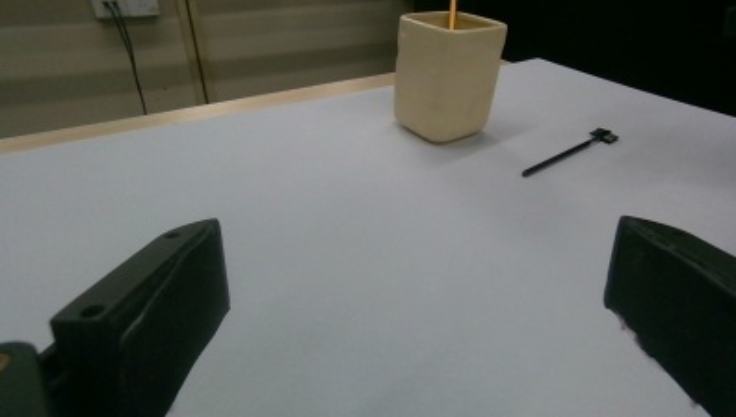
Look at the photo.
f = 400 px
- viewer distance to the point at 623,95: 552 millimetres
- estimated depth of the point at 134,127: 464 millimetres
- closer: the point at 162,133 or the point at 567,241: the point at 567,241
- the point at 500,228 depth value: 299 millimetres
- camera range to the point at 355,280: 251 millimetres
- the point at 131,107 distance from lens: 1338 millimetres
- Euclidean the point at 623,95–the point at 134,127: 634 millimetres
